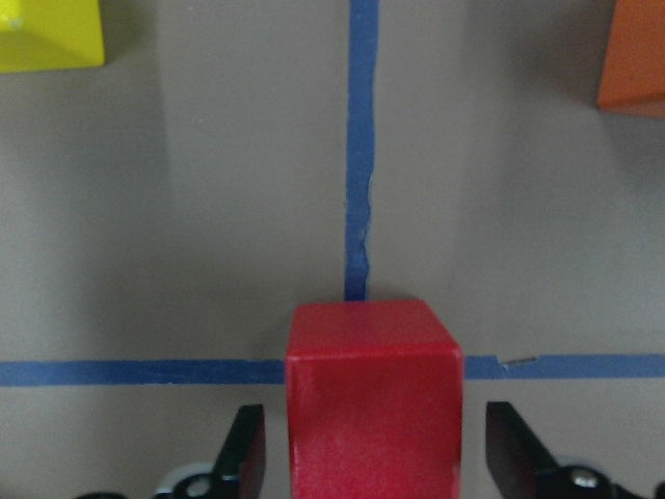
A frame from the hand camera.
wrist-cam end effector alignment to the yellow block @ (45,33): 88 mm to the left, then 117 mm up.
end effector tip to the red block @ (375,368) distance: 37 mm.
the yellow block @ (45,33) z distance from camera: 124 mm.
